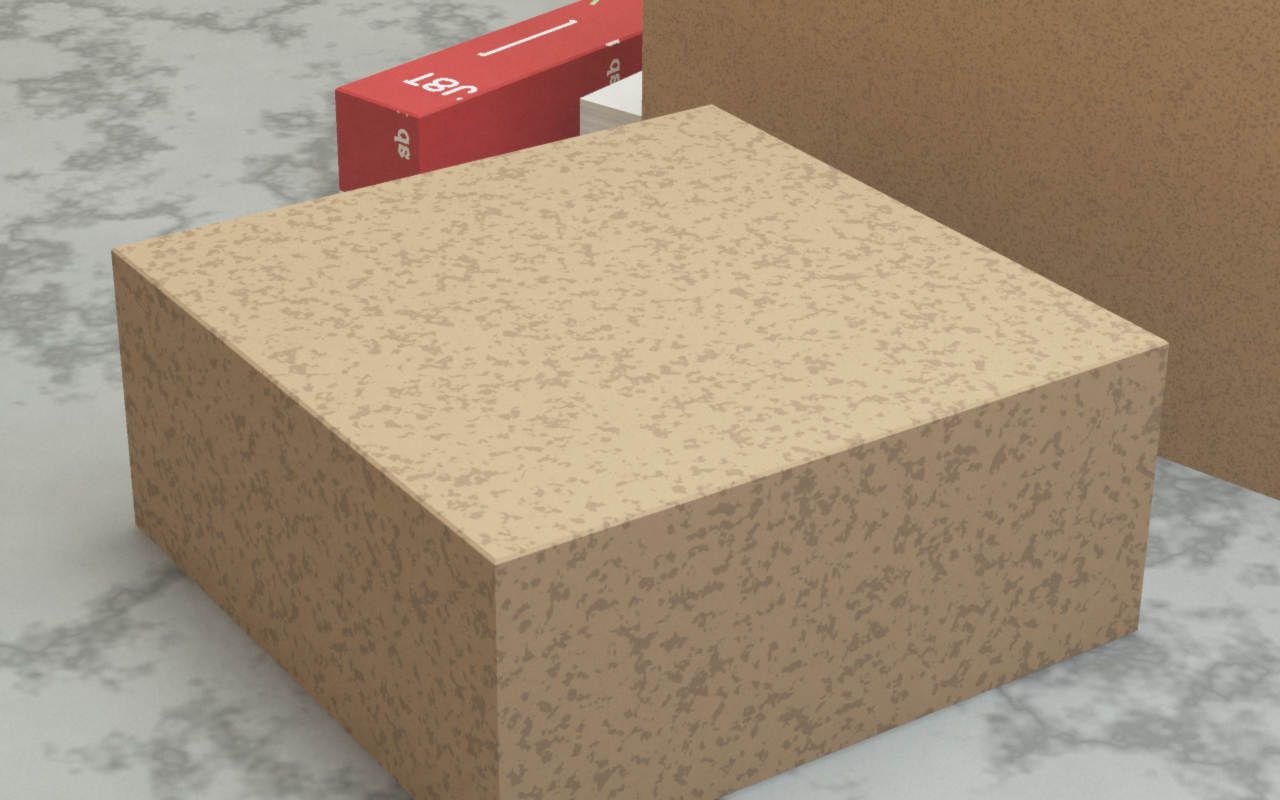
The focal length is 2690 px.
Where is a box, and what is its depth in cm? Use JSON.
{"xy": [634, 459], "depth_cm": 59.4}
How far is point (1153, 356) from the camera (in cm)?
64.9
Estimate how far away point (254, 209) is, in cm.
92.7
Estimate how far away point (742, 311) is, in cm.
66.3
